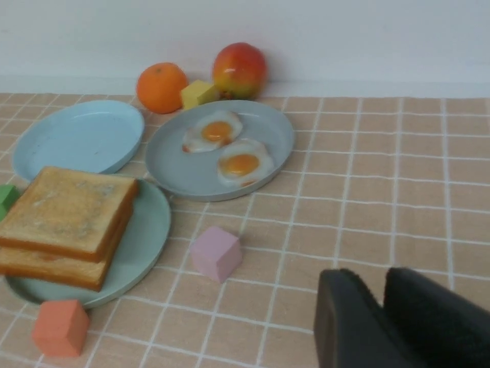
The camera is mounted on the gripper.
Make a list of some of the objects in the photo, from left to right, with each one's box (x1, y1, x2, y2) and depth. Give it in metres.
1. teal plate: [5, 179, 171, 308], 0.500 m
2. light blue plate: [12, 100, 144, 182], 0.669 m
3. orange-red block: [32, 300, 89, 357], 0.405 m
4. orange fruit: [136, 62, 188, 114], 0.651 m
5. gray plate: [145, 100, 295, 201], 0.563 m
6. yellow block: [181, 80, 219, 110], 0.639 m
7. fried egg: [182, 110, 243, 153], 0.613 m
8. pink block: [190, 226, 242, 283], 0.428 m
9. red apple: [212, 42, 268, 100], 0.616 m
10. fried egg: [217, 139, 275, 187], 0.551 m

